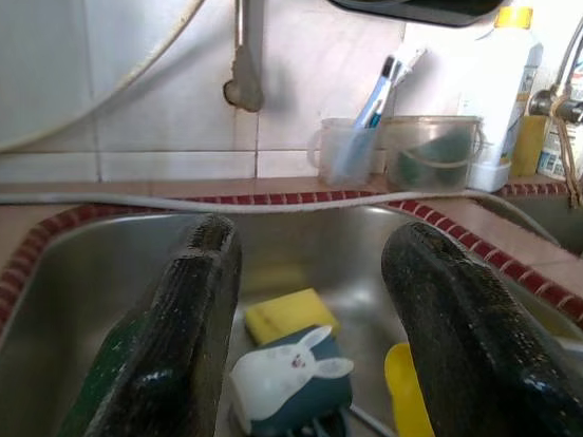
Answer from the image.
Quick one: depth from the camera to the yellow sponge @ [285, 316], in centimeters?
48.3 centimeters
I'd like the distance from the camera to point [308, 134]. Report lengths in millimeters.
552 millimeters
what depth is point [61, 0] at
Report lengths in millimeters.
408 millimeters
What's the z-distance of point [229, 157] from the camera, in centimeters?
52.7 centimeters
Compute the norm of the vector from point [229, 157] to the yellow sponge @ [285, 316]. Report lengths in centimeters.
20.4 centimeters
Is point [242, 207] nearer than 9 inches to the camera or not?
no
